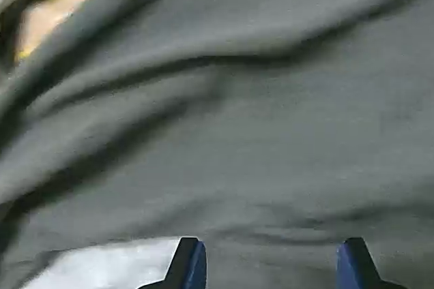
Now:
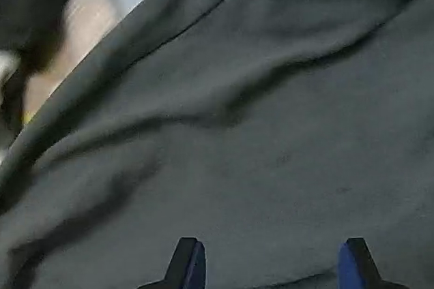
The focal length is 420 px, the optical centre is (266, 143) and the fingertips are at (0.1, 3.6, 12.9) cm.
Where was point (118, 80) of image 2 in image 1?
[143, 12]
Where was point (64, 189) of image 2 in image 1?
[61, 139]
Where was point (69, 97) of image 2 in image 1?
[80, 30]
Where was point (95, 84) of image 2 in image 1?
[114, 16]
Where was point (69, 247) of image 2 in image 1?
[60, 202]
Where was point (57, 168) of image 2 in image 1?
[56, 114]
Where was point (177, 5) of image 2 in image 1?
out of view
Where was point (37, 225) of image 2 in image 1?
[26, 179]
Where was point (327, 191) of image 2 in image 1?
[369, 148]
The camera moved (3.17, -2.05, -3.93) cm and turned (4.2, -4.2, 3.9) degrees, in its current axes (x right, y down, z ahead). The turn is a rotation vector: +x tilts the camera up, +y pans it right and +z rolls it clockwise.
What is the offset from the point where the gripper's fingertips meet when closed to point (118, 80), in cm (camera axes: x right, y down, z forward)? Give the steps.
In image 1: (143, 12)
Lens distortion: too large to triangulate
Depth by eye ≈ 25.9 cm
Right of the camera ≈ -9.6 cm
Down from the camera ≈ -4.1 cm
Offset = (right, down, depth) - fingertips = (-9.6, -4.1, 25.9) - (0.1, 3.6, 12.9) = (-9.7, -7.7, 13.0) cm
Between the fingers? no
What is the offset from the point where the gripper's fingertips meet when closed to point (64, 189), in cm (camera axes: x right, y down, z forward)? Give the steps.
In image 1: (61, 139)
Lens distortion: too large to triangulate
Depth by eye ≈ 26.5 cm
Right of the camera ≈ -14.0 cm
Down from the camera ≈ 3.2 cm
Offset = (right, down, depth) - fingertips = (-14.0, 3.2, 26.5) - (0.1, 3.6, 12.9) = (-14.1, -0.4, 13.6) cm
Between the fingers? no
